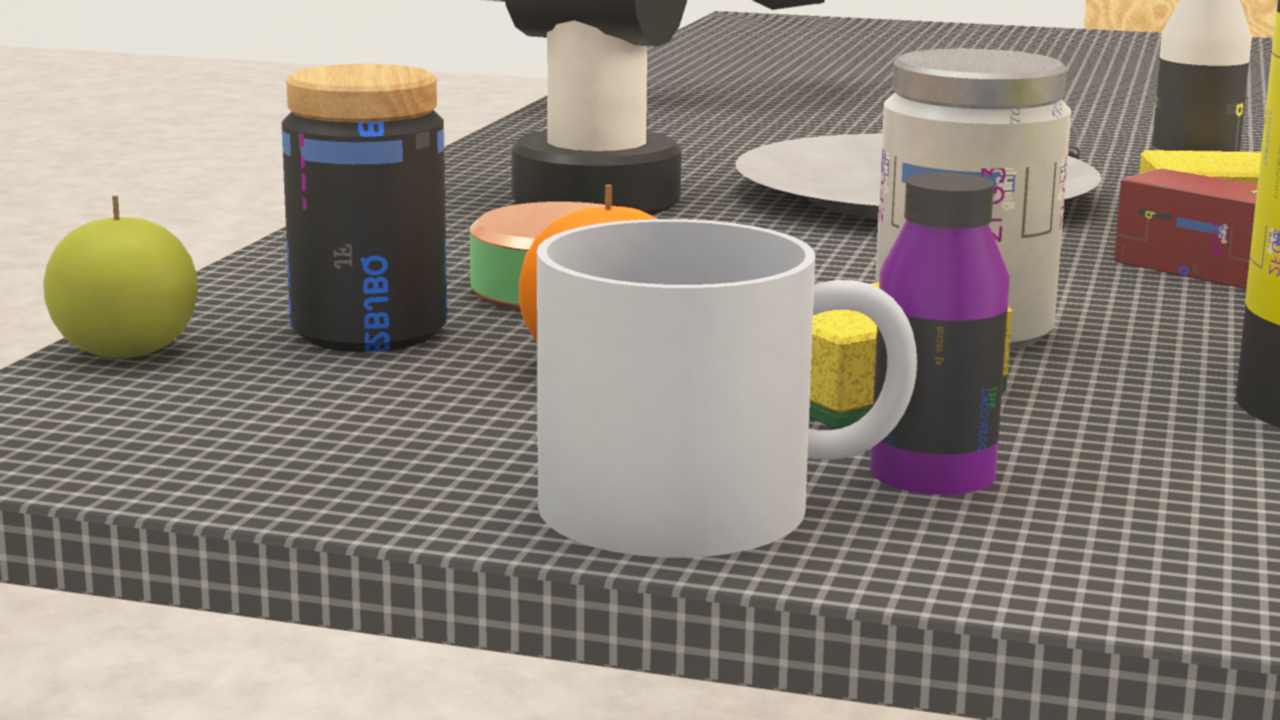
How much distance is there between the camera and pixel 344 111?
2.669 feet

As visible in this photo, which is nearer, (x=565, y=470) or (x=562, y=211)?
(x=565, y=470)

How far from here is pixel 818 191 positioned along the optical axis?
1.143 m

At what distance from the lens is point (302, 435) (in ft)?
2.447

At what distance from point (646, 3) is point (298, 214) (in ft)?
0.978

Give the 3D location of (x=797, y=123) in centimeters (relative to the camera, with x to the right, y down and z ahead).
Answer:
(10.8, -16.3, 136.8)

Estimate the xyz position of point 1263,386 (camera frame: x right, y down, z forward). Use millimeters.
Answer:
(242, 10, 772)

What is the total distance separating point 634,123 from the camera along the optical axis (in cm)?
109.7

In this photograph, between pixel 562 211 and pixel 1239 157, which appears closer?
pixel 562 211

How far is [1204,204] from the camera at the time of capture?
3.177ft

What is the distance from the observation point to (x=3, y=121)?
502.8 cm

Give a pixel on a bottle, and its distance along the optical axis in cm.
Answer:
[950,338], 67.7 cm

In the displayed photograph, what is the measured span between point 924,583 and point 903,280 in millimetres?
113

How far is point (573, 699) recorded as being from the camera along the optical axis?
2.037m

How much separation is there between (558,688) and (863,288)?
4.773 ft

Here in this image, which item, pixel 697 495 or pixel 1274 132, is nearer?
pixel 697 495

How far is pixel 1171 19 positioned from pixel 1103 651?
24.79 inches

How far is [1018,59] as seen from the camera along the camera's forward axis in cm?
85.8
